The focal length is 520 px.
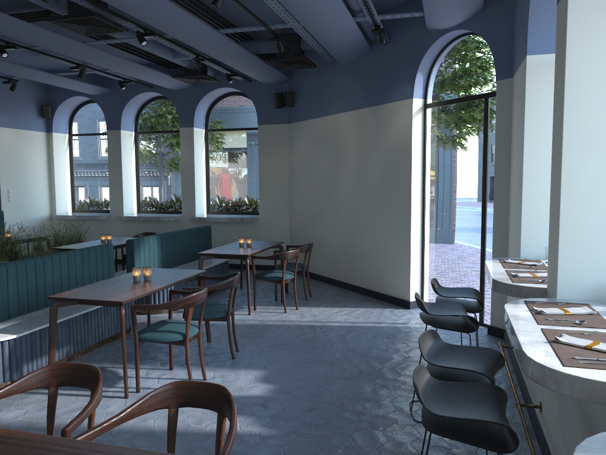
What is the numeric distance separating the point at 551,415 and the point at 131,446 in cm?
255

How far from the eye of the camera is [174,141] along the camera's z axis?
10.6 meters

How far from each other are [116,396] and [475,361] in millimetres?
2791

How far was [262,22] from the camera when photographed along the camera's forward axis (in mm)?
5999

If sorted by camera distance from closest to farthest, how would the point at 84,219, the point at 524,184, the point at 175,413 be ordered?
the point at 175,413
the point at 524,184
the point at 84,219

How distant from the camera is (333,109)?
26.7ft

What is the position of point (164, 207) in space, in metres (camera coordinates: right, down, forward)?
(-2.85, -0.42, 10.81)

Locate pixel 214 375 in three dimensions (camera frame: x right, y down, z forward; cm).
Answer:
(-76, 127, 451)

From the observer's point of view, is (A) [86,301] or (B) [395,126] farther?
(B) [395,126]

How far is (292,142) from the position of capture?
9368mm

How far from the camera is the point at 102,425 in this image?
6.77 ft

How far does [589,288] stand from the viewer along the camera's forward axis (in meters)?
2.89

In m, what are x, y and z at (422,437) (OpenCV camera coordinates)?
(0.77, 1.36, 3.41)

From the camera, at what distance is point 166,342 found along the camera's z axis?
4.21 m

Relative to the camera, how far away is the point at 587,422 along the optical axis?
224 centimetres

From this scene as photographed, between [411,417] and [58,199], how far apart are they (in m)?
9.59

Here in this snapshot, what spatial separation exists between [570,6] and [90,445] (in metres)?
3.06

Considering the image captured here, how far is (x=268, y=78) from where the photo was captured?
8860 millimetres

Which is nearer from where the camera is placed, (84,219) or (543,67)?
(543,67)

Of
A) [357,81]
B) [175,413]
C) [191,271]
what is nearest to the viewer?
[175,413]

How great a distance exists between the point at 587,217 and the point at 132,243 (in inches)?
203

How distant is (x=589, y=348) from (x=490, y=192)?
13.2 ft

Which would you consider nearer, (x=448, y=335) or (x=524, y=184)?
(x=524, y=184)
